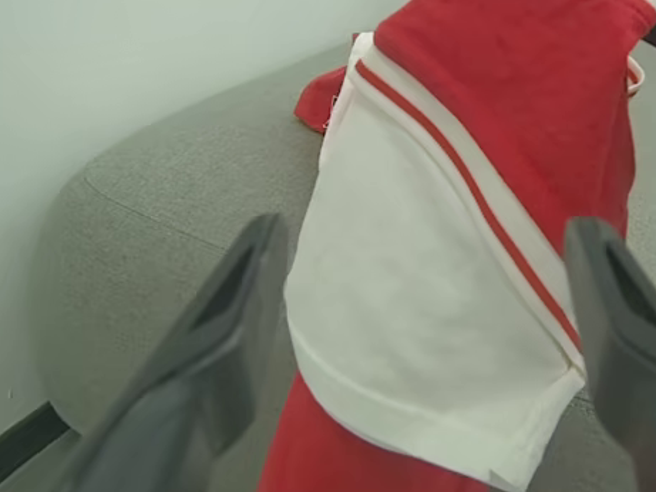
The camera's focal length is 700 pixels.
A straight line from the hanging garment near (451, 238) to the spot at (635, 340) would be 0.129 meters long.
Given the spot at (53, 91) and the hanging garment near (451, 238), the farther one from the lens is the spot at (53, 91).
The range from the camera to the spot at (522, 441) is 0.211 meters.
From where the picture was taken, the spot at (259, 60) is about 0.771 meters away.
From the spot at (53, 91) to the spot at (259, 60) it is 0.264 meters.
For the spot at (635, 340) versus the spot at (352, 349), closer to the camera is the spot at (635, 340).
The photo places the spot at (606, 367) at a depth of 0.085 meters.
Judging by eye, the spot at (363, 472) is 0.230 meters from the camera.
